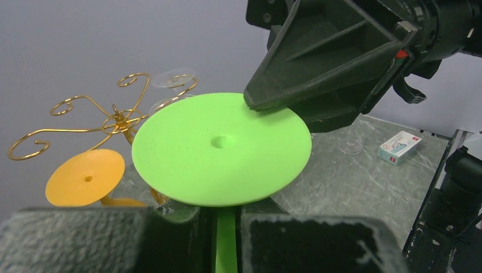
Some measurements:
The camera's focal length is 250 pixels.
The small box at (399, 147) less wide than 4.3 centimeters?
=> no
